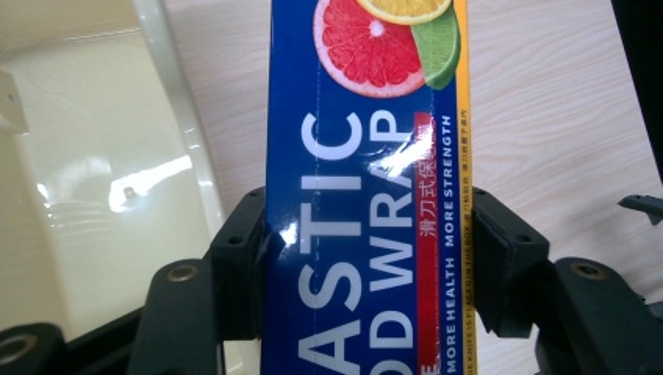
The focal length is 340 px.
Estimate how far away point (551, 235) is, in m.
0.403
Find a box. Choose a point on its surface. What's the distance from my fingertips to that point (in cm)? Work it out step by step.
Where the fingertips would meet: at (360, 210), depth ≈ 11.4 cm
Box: at (369, 311), depth ≈ 8.1 cm
Forward = object depth − fingertip depth = 8.1 − 11.4 = -3.3 cm
Right of the fingertips ≈ 0.0 cm
Down from the fingertips ≈ 2.2 cm
Distance = √(forward² + right² + down²) = √((-3.3)² + 0.0² + 2.2²) = 4.0 cm
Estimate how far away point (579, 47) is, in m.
0.418
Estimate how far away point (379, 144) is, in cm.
8.6
